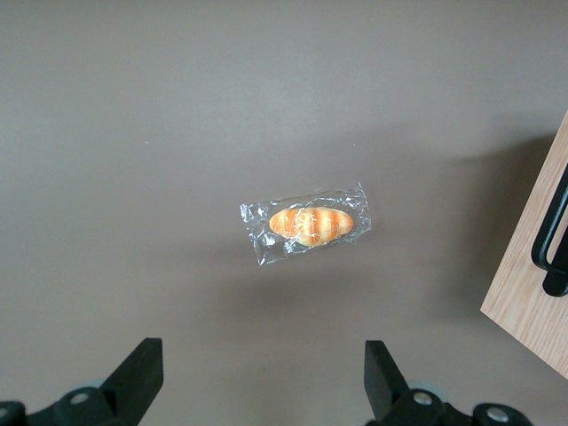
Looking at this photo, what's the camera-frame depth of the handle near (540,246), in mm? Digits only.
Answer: 332
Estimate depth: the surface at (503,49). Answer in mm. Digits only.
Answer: 519
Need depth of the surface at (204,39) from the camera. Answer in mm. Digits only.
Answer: 510
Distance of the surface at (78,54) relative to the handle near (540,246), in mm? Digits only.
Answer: 644
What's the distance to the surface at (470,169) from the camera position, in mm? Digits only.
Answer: 547
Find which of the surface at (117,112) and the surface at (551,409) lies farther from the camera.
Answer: surface at (551,409)
